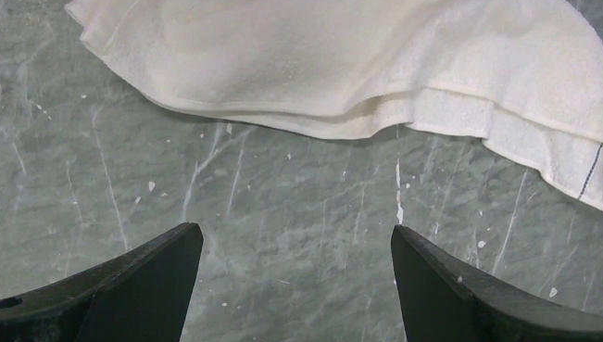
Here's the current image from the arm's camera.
Query: Which is closer to where the photo was taken from, the spot at 146,38 or the white towel near 364,60? Answer in a sentence.
Result: It's the spot at 146,38.
Query: Roughly how far is the spot at 460,118 from the white towel near 364,60 in the actual scene? Give it in millimetres. Tell me briefly.
Result: About 106 millimetres.
Query: In this picture, how far from the camera is the spot at 48,107? Give it in millimetres. Answer in a sentence.
Result: It's 258 millimetres away.
Query: Camera-to-spot at 274,276 range? Give it in millimetres. Tell me briefly.
Result: 306 millimetres from the camera.
Query: Judging from the image, how far is the spot at 389,103 from the spot at 333,318? Give it in millimetres. Tell me briefly.
Result: About 177 millimetres.
Query: Pick the nearer of the spot at 460,118 and the spot at 73,3. Answer in a sentence.
Result: The spot at 73,3 is closer to the camera.
Query: From this vantage point, how far off is the spot at 333,318? Give it in millimetres. Tell me briefly.
Result: Depth: 322 millimetres.
